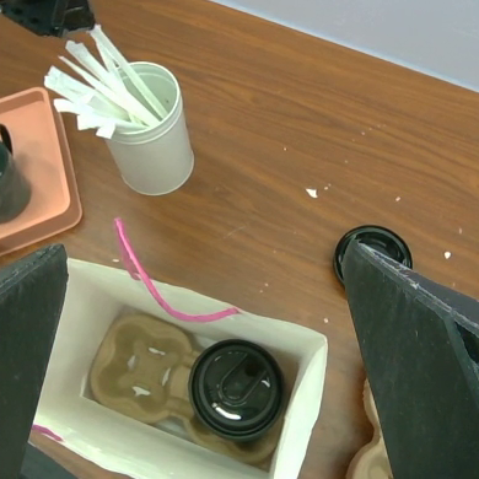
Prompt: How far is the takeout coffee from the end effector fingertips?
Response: 33.2 centimetres

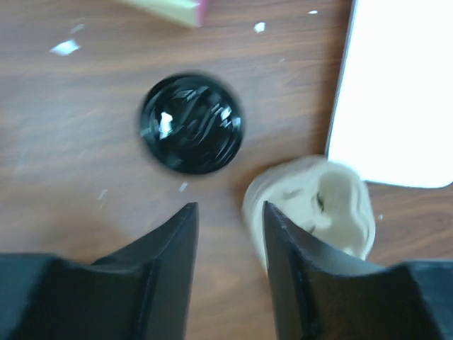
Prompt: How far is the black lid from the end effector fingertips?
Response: 12.8 centimetres

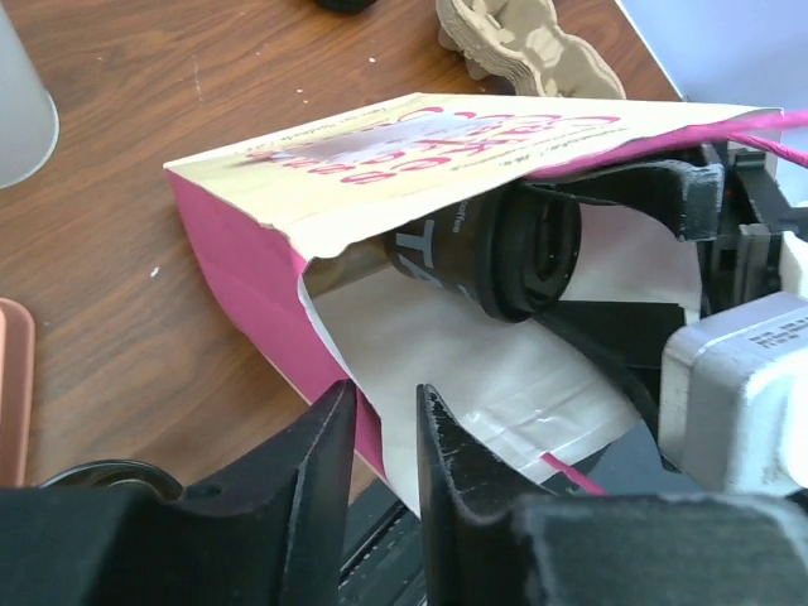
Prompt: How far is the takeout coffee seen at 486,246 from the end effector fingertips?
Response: 11.8 centimetres

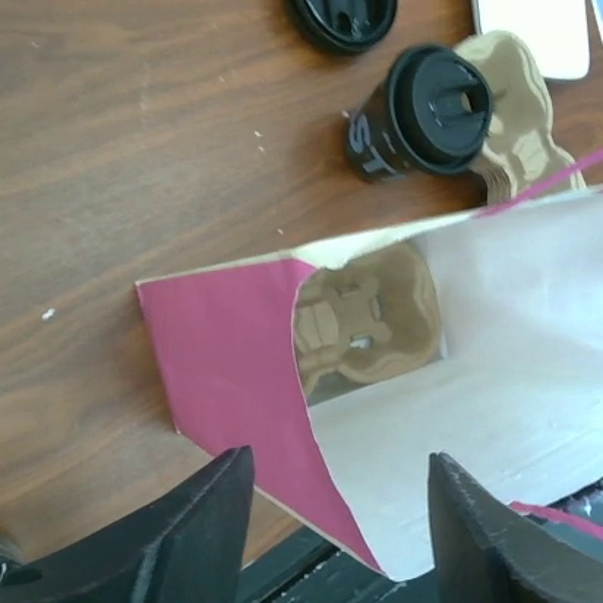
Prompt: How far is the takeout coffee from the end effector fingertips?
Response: 31.0 centimetres

